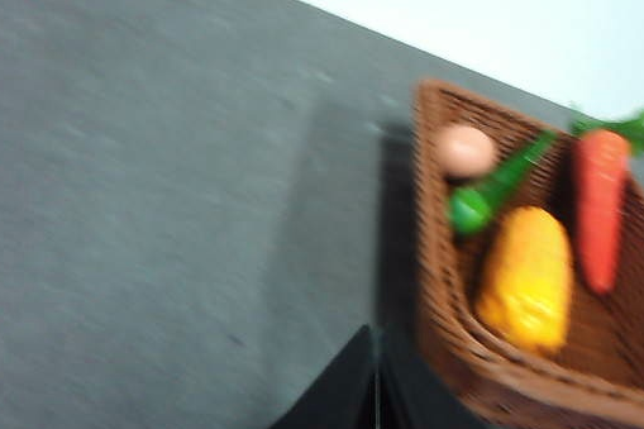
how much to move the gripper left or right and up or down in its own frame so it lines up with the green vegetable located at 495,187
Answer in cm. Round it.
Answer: It's 8 centimetres right and 6 centimetres down in the gripper's frame.
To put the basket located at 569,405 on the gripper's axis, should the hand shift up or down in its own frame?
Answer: In the gripper frame, pointing straight at the basket located at 569,405 requires the gripper to move down.
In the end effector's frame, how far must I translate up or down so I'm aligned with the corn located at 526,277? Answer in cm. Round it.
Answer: The TCP, moving up or down in the tool frame to center on the corn located at 526,277, needs to go 7 centimetres down.
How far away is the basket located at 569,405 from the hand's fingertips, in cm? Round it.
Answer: 14 centimetres away.
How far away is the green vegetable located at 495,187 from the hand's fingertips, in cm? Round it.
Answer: 30 centimetres away.
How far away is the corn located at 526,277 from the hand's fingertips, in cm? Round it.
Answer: 19 centimetres away.
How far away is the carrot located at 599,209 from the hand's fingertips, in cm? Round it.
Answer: 35 centimetres away.
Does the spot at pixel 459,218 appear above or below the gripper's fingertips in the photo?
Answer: The spot at pixel 459,218 appears above the gripper's fingertips in the photo.
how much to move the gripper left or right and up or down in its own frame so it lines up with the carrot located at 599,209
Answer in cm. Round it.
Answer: The sideways and vertical offset from the gripper's axis to the carrot located at 599,209 is 16 centimetres right and 8 centimetres down.
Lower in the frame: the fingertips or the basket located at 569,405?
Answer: In the frame, the basket located at 569,405 appears lower than the fingertips.
